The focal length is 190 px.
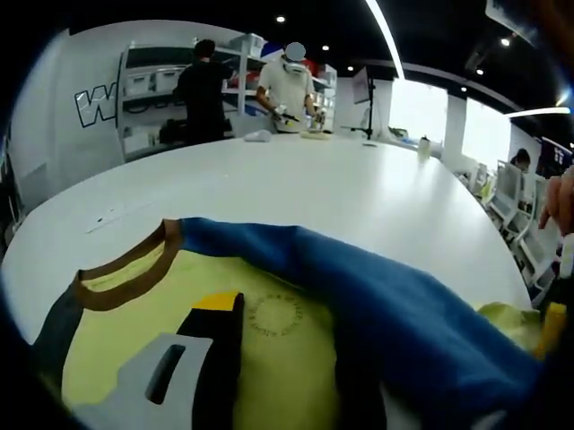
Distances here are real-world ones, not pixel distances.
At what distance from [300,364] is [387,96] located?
606.6cm

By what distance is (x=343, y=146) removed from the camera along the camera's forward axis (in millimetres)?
879

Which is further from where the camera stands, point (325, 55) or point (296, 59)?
point (325, 55)

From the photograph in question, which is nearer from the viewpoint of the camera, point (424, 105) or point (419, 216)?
point (419, 216)

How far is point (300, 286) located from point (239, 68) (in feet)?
8.443

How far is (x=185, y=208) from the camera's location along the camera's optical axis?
233 millimetres

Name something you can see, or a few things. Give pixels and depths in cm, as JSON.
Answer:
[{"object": "white table", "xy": [341, 193], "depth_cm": 30.6}]

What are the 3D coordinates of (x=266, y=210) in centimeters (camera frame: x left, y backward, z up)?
(3.1, -24.0, 0.6)

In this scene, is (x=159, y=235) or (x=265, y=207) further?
(x=265, y=207)

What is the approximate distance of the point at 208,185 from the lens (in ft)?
1.024

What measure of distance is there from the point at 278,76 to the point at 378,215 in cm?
147.5

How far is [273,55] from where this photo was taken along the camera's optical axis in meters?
2.689

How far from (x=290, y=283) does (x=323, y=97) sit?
4565 mm

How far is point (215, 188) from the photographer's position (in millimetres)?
301

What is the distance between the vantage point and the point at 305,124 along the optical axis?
141.9cm

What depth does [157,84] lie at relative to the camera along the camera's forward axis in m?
1.147

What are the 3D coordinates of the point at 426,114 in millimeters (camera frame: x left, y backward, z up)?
(-3632, -3620, 2703)

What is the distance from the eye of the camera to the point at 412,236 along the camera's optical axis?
19.8 centimetres
